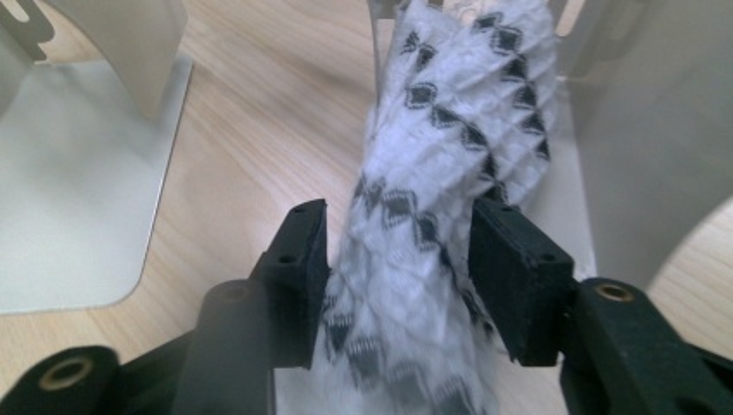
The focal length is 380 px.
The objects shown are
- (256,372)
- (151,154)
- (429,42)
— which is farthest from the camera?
(151,154)

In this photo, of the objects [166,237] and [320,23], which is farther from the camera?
[320,23]

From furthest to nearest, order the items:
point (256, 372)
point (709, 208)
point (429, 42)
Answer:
point (429, 42) → point (709, 208) → point (256, 372)

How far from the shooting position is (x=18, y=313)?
0.422ft

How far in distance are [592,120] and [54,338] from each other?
8.63 inches

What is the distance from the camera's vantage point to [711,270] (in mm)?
134

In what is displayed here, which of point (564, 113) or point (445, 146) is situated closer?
point (445, 146)

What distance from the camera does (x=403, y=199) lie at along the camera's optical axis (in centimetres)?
8.7

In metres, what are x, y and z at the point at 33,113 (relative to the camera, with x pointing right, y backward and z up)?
(-0.159, -0.179, 0.045)

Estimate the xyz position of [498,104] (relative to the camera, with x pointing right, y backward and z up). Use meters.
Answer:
(0.036, -0.102, 0.028)

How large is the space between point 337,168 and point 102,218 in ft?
0.313

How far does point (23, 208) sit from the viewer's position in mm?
151

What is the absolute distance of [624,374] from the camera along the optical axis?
5.0cm

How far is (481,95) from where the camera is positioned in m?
0.101

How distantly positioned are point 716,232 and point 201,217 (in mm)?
199

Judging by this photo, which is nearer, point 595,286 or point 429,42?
point 595,286

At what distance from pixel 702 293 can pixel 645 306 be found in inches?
3.97

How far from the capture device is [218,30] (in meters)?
0.215

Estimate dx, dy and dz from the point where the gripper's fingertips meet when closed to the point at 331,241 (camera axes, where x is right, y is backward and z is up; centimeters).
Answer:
(-2.1, -2.1, -0.6)

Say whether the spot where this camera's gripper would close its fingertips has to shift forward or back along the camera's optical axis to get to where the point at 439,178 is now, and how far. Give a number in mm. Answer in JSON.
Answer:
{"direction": "back", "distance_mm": 23}

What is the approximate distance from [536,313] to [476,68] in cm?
6.6

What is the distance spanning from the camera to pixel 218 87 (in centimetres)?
18.9

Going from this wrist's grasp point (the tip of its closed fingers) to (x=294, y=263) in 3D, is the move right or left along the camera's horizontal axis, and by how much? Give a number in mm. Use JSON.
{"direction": "left", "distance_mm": 22}

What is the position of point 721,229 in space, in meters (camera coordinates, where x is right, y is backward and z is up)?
(0.136, -0.143, -0.009)

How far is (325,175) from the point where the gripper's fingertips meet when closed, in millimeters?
56

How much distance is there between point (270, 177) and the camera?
0.521ft

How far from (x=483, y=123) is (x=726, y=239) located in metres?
0.118
